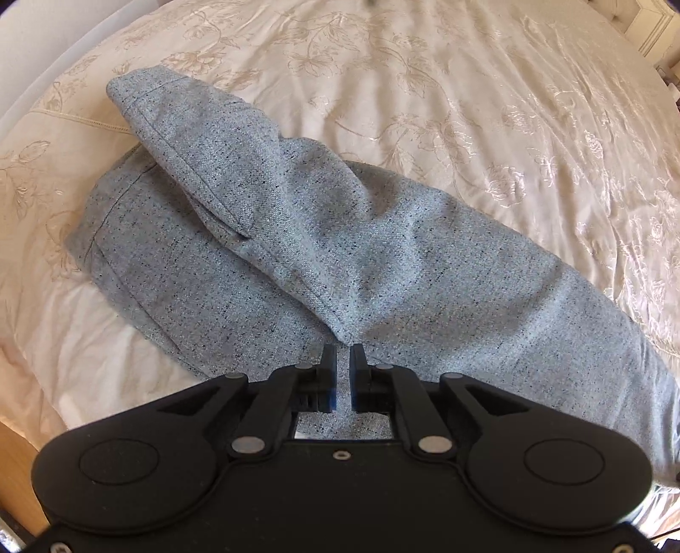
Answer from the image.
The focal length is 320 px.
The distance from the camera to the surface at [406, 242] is 0.246 m.
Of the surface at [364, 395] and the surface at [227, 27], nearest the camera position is the surface at [364, 395].
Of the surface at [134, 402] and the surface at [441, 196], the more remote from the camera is the surface at [441, 196].
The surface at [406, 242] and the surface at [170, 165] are 0.196 m apart.
